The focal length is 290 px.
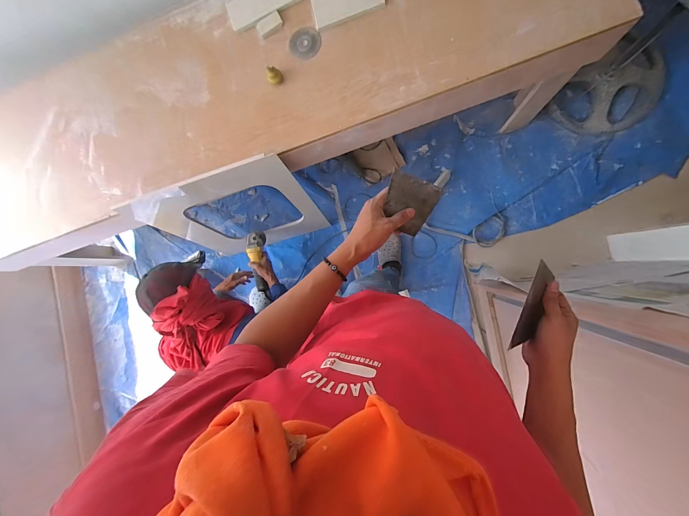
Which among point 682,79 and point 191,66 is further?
point 682,79

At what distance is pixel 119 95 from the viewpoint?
0.970 metres

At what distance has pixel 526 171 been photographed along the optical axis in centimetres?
136.1

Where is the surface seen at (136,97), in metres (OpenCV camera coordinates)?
(-0.699, -0.540, 0.982)

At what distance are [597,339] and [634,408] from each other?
4.81 inches

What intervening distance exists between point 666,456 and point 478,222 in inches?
41.88

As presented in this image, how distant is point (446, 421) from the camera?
25.4cm

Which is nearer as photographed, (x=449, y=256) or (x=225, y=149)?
(x=225, y=149)

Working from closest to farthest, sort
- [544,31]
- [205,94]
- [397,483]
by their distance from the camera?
1. [397,483]
2. [544,31]
3. [205,94]

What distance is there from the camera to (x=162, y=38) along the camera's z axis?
100.5 cm

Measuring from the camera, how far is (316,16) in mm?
902

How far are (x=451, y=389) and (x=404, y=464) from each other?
0.186 metres

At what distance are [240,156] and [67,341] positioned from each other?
1.495m

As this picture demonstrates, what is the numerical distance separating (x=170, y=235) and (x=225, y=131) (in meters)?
0.918

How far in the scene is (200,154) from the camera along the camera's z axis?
97.5 cm

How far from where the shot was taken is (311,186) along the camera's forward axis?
1.509 metres

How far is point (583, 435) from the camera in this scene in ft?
1.914

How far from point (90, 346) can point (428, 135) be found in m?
2.213

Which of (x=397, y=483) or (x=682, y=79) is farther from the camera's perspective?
(x=682, y=79)

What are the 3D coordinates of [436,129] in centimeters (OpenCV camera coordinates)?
(44.2, -62.1, 140.4)

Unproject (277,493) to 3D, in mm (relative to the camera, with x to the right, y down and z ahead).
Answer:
(-25, 88, 108)

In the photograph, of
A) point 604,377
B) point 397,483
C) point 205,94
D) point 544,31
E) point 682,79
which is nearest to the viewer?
point 397,483

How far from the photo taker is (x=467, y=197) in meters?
1.415
